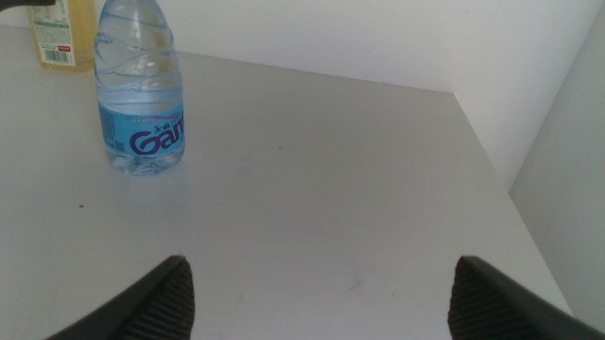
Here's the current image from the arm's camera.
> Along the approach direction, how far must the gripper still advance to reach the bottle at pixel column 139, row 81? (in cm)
~22.0 cm
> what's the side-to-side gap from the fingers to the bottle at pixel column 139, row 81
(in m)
0.128 m to the left
